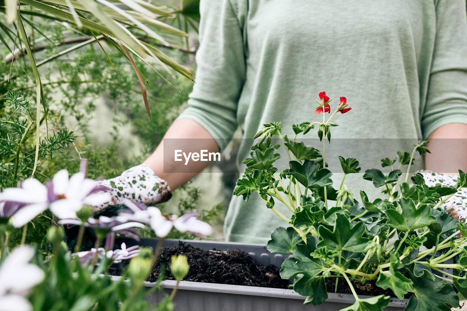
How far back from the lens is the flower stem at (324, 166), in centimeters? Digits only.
68.1
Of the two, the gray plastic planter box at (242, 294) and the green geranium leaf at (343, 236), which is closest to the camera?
green geranium leaf
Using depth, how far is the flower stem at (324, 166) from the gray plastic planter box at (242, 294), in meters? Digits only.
0.233
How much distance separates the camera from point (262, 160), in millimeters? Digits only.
653
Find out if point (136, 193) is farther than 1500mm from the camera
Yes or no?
No
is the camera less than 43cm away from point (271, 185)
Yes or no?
No
